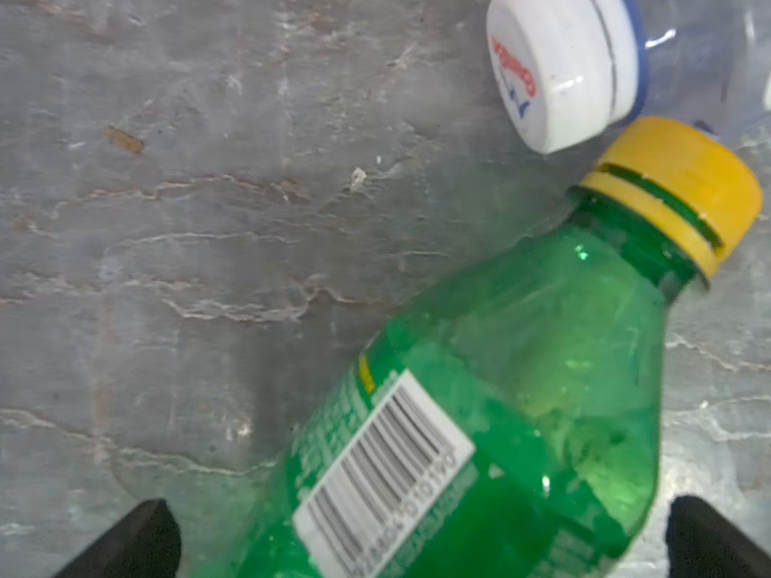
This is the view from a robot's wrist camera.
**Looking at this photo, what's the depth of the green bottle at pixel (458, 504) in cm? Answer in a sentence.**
The green bottle is at a depth of 7.5 centimeters.

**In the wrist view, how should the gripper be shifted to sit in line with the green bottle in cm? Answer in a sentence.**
In the plane perpendicular to the gripper's axis, the tool must move to align with the green bottle by 0.8 centimeters to the right and 2.2 centimeters up.

